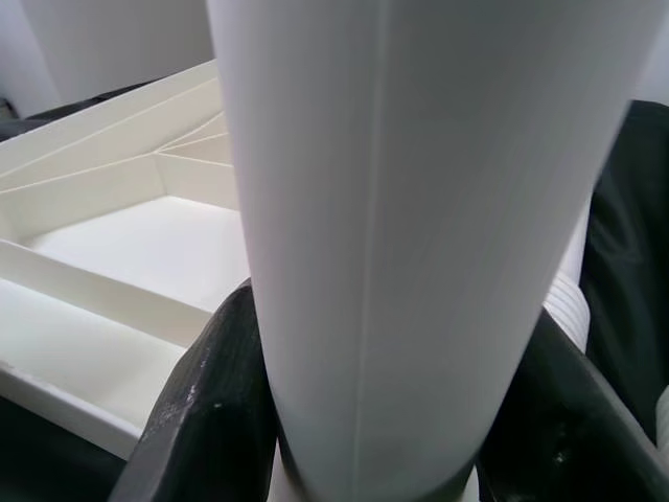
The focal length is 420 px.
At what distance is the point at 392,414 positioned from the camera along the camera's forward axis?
0.179ft

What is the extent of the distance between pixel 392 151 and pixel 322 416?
0.119ft

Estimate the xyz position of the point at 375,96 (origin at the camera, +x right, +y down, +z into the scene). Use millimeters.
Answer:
(4, -16, 45)

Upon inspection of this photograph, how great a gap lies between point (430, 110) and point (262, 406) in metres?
0.046

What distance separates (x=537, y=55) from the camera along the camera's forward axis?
0.143ft

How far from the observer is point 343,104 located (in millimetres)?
46

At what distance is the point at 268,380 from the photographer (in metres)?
0.063

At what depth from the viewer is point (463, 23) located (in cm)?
4.1

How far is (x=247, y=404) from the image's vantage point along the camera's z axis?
0.057m

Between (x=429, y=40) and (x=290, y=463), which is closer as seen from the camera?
(x=429, y=40)

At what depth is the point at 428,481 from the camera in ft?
0.198

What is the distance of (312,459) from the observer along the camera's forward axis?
0.062 m

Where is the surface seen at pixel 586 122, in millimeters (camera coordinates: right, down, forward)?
(29, -15, 49)

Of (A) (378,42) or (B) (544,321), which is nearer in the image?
(A) (378,42)

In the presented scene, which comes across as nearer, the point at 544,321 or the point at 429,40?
the point at 429,40

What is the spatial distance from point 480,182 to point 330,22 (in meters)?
0.025

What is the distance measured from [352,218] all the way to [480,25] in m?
0.024

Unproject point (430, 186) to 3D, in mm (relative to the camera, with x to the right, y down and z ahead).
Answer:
(11, -7, 50)

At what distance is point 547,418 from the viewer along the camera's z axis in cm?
5.6
